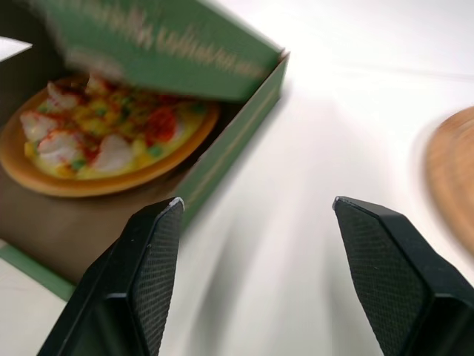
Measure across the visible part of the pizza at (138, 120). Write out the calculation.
Real size ≈ 13.5 cm
Edge pixels: (25, 135), (208, 111)
Size in pixels = sqrt((208 - 25)^2 + (135 - 111)^2) = 185 px
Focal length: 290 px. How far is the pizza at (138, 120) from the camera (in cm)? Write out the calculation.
Depth = focal length * real size / size in pixels = 290 * 13.5 / 185 = 21.2 cm
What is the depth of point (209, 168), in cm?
17.7
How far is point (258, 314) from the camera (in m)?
0.149
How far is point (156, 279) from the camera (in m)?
0.072
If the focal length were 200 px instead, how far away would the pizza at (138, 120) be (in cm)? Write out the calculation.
Depth = focal length * real size / size in pixels = 200 * 13.5 / 185 = 14.6 cm
